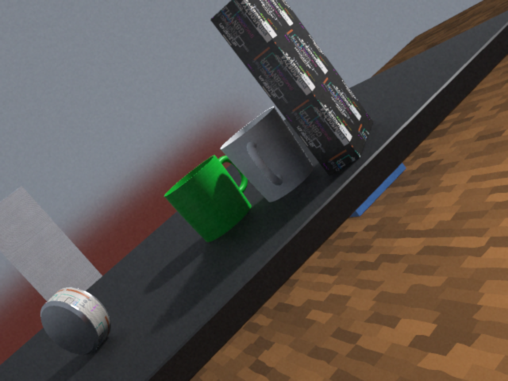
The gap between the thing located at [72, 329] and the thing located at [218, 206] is 16 cm.
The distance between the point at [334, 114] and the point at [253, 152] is 11 cm.
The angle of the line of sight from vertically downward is 80°.
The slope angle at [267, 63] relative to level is 90°.
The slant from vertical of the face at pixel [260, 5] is 0°.
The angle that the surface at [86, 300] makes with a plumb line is 21°.
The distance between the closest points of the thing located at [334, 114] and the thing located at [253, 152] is 4 cm.
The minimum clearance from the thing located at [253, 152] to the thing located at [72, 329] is 24 cm.
